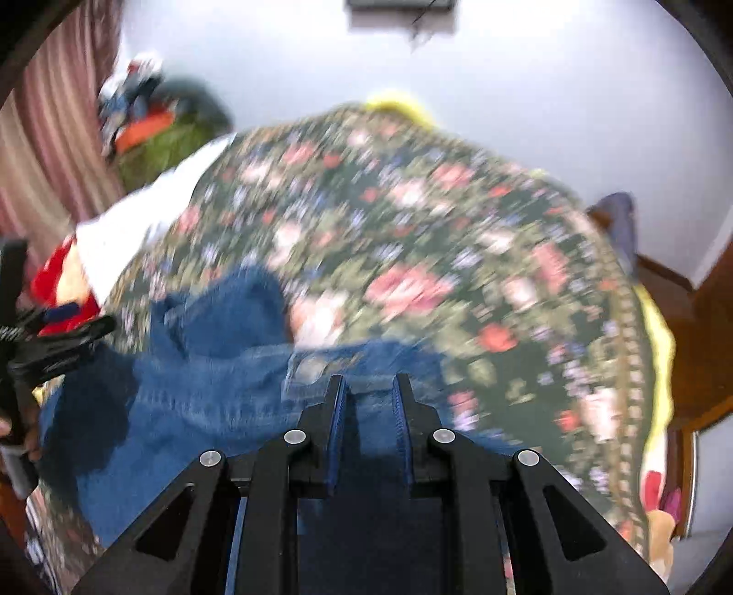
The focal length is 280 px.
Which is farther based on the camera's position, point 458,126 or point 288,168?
point 458,126

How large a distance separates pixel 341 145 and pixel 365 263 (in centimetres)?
28.4

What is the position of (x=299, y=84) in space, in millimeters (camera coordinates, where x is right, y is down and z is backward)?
(-309, -992, -933)

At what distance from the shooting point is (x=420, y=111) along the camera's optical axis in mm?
950

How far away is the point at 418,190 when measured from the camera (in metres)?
0.388

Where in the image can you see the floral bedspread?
[412, 229]

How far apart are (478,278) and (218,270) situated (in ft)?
0.999

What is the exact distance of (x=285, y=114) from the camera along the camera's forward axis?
1.061m

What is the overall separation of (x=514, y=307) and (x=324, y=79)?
4.051 ft

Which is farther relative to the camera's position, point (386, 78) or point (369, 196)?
point (386, 78)

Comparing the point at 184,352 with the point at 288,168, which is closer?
the point at 184,352

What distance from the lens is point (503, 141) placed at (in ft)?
3.103

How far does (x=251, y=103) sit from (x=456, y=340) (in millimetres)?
1465

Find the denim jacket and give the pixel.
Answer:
(183,403)

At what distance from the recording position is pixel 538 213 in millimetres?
311

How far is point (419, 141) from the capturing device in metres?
0.428

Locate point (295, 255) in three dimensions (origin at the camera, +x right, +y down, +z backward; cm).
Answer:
(-8.5, -6.0, -31.1)

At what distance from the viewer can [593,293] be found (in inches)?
9.53

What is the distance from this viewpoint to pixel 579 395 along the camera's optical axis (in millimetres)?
182
